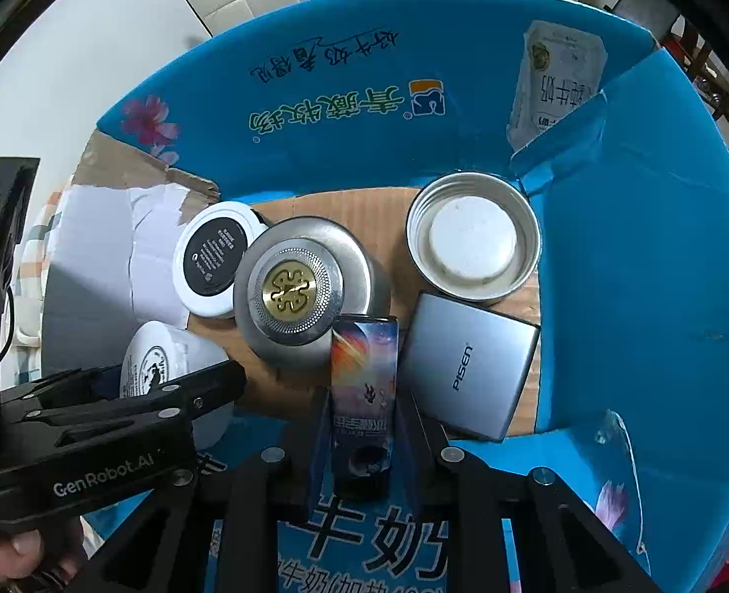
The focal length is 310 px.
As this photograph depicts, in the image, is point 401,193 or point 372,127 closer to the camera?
point 372,127

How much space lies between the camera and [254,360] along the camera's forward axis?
0.592 feet

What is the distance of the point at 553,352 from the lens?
13.5 centimetres

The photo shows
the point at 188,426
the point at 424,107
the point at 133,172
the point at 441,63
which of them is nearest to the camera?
the point at 188,426

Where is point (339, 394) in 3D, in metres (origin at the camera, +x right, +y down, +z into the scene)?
(-0.009, 0.036, 0.109)

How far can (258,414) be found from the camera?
168mm

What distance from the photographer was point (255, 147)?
0.160 meters

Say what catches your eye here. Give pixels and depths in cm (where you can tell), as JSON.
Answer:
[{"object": "silver PISEN power bank", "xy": [468, 368], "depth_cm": 12.0}, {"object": "upturned metal lid", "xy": [472, 239], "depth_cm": 13.5}, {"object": "milk carton", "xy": [556, 80]}, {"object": "slim colourful box", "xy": [363, 377], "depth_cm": 10.8}, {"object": "gold emblem", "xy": [289, 289], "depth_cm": 12.5}, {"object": "blue box walls", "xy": [636, 303]}]

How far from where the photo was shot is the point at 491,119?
124 mm

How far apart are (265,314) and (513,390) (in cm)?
11.0

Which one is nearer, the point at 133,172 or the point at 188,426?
the point at 188,426

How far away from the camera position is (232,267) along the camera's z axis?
0.161 metres

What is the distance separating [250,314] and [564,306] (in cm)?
15.2

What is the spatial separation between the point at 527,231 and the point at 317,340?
10.7 centimetres

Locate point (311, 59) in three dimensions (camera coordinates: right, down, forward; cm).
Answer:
(-2.4, -11.2, 11.0)

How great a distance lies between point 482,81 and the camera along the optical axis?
107 millimetres

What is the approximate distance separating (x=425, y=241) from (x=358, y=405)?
79 mm

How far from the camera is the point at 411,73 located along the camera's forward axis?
0.367 feet
